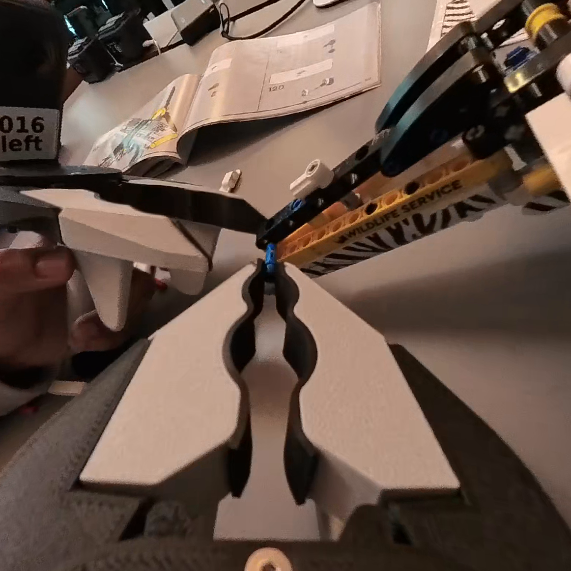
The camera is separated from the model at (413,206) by 0.136 metres.
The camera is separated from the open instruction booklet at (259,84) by 0.344 metres.
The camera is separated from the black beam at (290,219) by 0.162 metres.
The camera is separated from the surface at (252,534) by 0.154 metres.
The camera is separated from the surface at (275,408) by 0.181 metres.
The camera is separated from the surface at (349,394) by 0.080 metres.
